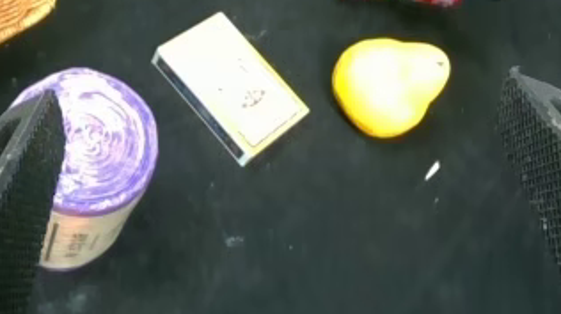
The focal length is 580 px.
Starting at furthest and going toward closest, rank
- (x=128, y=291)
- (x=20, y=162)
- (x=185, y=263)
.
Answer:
(x=185, y=263) > (x=128, y=291) > (x=20, y=162)

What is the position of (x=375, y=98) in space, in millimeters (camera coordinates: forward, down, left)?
(406, -41, -65)

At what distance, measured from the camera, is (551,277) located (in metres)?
0.455

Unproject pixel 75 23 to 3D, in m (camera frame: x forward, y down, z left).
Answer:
(0.370, -0.089, 0.138)

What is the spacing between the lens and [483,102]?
1.660 feet

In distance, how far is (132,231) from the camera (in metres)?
0.331

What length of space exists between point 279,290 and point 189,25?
0.639 feet

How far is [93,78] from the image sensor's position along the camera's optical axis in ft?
0.764

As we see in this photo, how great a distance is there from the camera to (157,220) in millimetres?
340

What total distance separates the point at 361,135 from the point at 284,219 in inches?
3.86

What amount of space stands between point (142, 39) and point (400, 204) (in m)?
0.217

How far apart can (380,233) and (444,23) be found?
0.226 metres

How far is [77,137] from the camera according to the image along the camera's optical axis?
222 mm

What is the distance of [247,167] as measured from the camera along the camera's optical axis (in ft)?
1.252

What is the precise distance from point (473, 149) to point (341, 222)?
0.149m

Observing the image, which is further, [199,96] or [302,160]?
[302,160]

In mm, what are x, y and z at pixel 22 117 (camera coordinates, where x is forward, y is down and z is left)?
(103, -7, 48)

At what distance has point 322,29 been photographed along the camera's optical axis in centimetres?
46.2

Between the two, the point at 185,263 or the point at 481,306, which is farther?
the point at 481,306

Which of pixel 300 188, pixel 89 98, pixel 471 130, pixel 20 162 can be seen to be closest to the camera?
pixel 20 162

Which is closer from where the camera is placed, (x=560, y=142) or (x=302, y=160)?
(x=560, y=142)

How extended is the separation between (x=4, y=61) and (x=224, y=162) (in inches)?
5.98

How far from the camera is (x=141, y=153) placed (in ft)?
0.766
